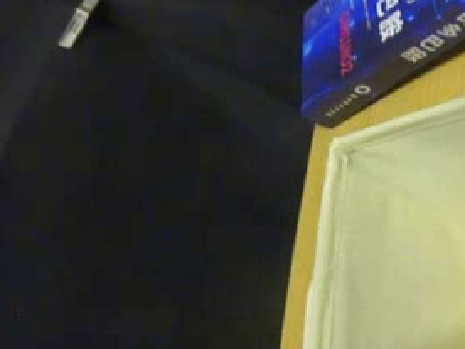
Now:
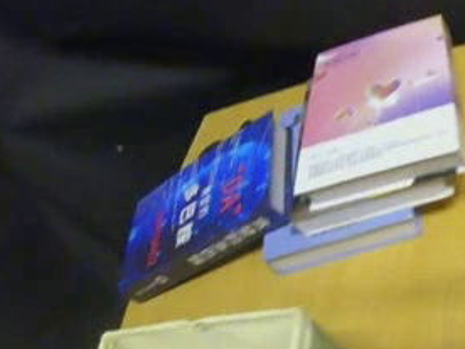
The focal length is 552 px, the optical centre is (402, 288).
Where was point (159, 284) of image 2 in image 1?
[359, 96]
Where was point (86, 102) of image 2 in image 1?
out of view
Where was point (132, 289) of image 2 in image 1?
[320, 109]
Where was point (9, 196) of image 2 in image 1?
[128, 56]
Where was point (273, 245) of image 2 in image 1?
out of view
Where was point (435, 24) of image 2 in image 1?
out of view
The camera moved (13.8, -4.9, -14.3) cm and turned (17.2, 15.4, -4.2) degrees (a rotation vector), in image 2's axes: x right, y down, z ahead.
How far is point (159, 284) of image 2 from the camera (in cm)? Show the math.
In image 1: (359, 96)
Lens distortion: too large to triangulate
Depth ≈ 63.2 cm
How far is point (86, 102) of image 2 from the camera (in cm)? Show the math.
In image 1: out of view, so can't triangulate
Depth ≈ 85.9 cm
